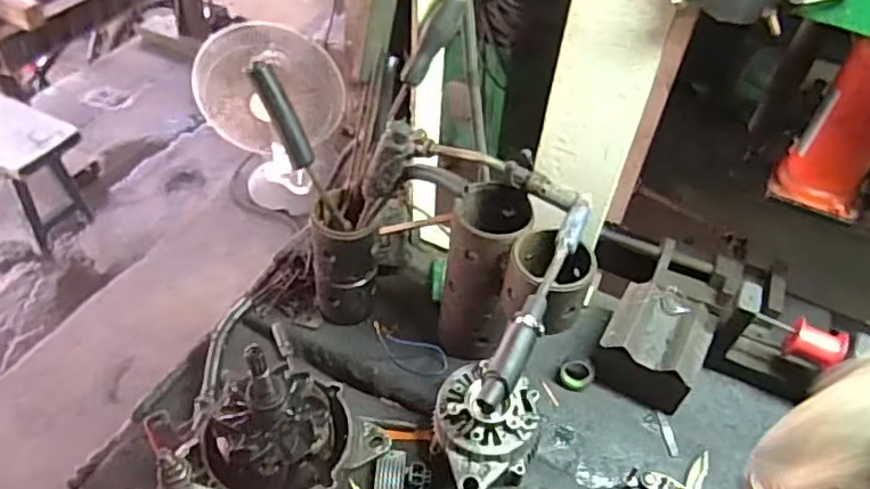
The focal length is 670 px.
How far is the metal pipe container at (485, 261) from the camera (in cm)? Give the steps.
Endpoints: (502, 182), (453, 357)
Real size: about 22.0 cm
Size in pixels = sqrt((502 - 453)^2 + (357 - 182)^2) = 182 px
Depth = focal length * real size / size in pixels = 670 * 22.0 / 182 = 81.0 cm
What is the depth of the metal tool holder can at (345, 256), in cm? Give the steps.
Endpoints: (322, 205), (322, 317)
Real size: about 14.1 cm
Size in pixels = 317 - 205 = 112 px
Depth = focal length * real size / size in pixels = 670 * 14.1 / 112 = 84.3 cm
